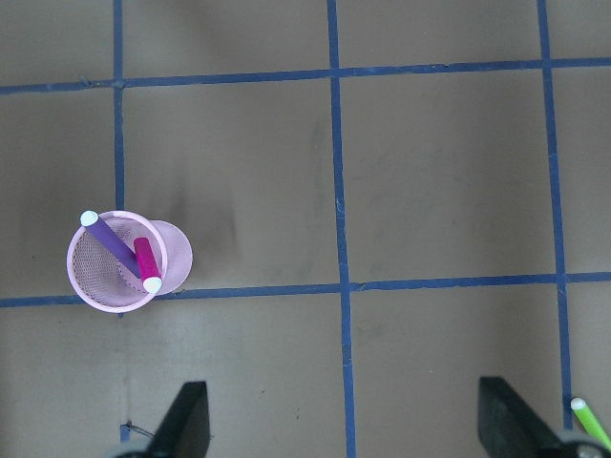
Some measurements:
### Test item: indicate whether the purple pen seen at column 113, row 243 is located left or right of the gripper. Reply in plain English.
Hmm, left.

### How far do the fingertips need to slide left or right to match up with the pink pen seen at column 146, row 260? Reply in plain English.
My estimate is 15.8 cm left.

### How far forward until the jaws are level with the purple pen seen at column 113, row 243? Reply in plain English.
22.6 cm along the approach axis.

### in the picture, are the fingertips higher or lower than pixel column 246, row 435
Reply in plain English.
The fingertips are higher in the picture.

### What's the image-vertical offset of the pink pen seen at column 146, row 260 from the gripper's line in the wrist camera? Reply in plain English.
Looks like 0.3 cm up.

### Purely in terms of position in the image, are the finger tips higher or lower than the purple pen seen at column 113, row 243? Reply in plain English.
The finger tips are lower in the image.

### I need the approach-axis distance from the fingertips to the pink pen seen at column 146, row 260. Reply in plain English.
Roughly 24.2 cm ahead of the tips.

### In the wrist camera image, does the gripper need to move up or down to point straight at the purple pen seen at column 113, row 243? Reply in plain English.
Head up to aim at the purple pen seen at column 113, row 243.

